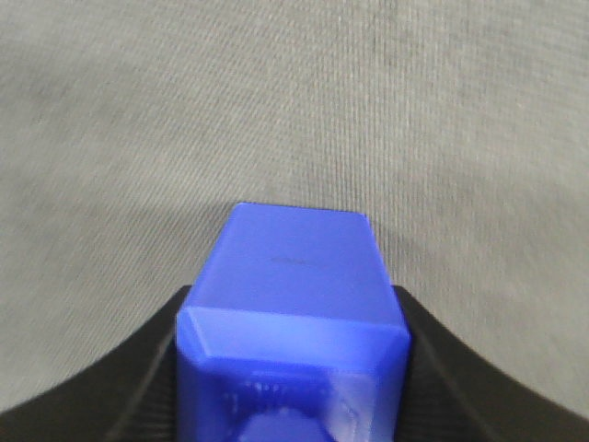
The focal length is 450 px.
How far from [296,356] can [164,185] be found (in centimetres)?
10.5

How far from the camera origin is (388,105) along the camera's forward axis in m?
0.157

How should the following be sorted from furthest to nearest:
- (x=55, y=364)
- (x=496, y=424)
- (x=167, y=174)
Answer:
(x=55, y=364), (x=167, y=174), (x=496, y=424)

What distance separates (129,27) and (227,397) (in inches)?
4.96

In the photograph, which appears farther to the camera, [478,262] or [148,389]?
[478,262]

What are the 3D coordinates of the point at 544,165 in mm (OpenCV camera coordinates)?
(87, -14, 159)

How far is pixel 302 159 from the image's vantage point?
0.541 ft

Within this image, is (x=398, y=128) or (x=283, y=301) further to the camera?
(x=398, y=128)

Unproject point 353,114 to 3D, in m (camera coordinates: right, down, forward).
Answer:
(0.021, -0.032, 0.159)

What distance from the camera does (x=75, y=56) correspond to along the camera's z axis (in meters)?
0.160

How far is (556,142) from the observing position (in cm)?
15.6

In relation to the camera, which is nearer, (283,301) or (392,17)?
(283,301)

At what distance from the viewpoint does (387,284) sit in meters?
0.104

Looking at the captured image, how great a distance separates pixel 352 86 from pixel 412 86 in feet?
0.066

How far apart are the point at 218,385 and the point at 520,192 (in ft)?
0.416

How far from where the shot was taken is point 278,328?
0.086m

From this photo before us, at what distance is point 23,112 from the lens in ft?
0.549

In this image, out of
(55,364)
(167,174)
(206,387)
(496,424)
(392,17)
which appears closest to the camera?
(496,424)

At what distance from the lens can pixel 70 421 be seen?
6.3 centimetres

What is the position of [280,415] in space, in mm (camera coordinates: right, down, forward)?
(-2, 38, 83)

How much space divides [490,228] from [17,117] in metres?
0.177

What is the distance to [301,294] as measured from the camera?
0.095 metres

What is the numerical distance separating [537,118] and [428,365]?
0.110m
